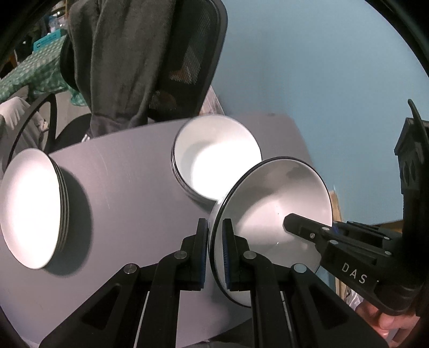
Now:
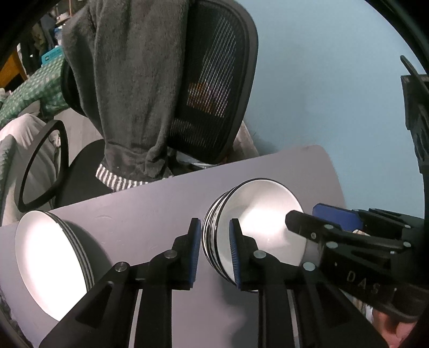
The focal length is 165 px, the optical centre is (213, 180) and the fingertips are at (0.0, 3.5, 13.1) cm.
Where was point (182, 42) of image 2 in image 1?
[169, 24]
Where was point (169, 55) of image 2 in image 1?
[157, 34]
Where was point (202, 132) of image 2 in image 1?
[178, 100]
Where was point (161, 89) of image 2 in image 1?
[147, 60]
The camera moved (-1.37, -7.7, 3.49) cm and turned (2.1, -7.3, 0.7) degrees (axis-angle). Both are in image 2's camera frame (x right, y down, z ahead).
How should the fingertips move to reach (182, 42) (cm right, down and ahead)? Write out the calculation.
In image 1: (169, 24)
Lens distortion: too large to triangulate
Estimated depth ≈ 17.8 cm
Right of the camera ≈ -4.7 cm
Down from the camera ≈ -20.4 cm
Offset = (right, down, depth) − fingertips = (-4.7, -20.4, 17.8) − (0.0, 3.5, 13.1) = (-4.7, -23.9, 4.7) cm
If I closed now, would that point be between the fingertips? no
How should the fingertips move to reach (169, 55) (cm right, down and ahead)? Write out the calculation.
In image 1: (157, 34)
Lens distortion: too large to triangulate
Estimated depth ≈ 19.5 cm
Right of the camera ≈ -6.9 cm
Down from the camera ≈ -19.3 cm
Offset = (right, down, depth) − fingertips = (-6.9, -19.3, 19.5) − (0.0, 3.5, 13.1) = (-6.9, -22.8, 6.4) cm
If I closed now, would that point be between the fingertips? no
